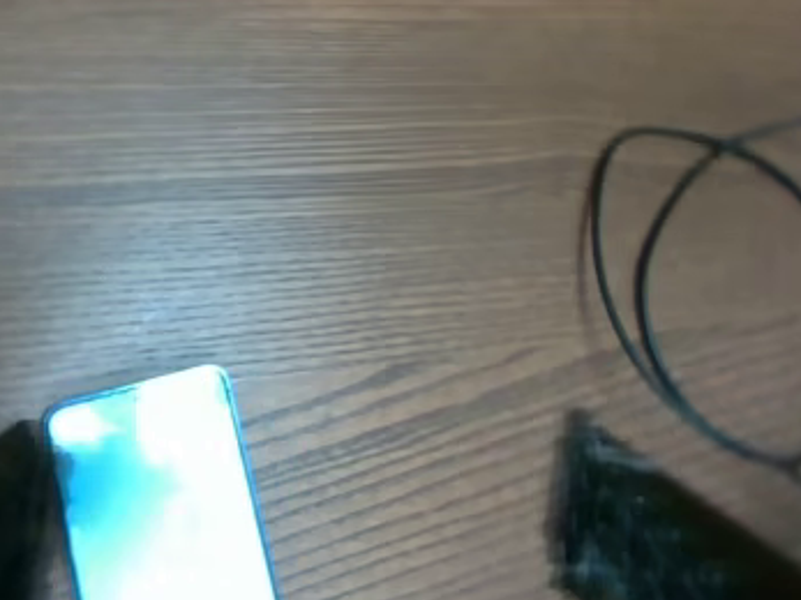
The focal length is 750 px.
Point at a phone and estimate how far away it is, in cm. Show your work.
Position in the image: (165, 541)
Edge pixels: (66, 520), (252, 483)
Apparent size = √((252 − 66)² + (520 − 483)²) = 190 px
Real size ≈ 7.3 cm
Depth = focal length × real size / apparent size = 750 × 7.3 / 190 = 28.8 cm
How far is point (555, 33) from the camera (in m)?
0.44
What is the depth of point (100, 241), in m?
0.33
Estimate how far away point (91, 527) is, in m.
0.29
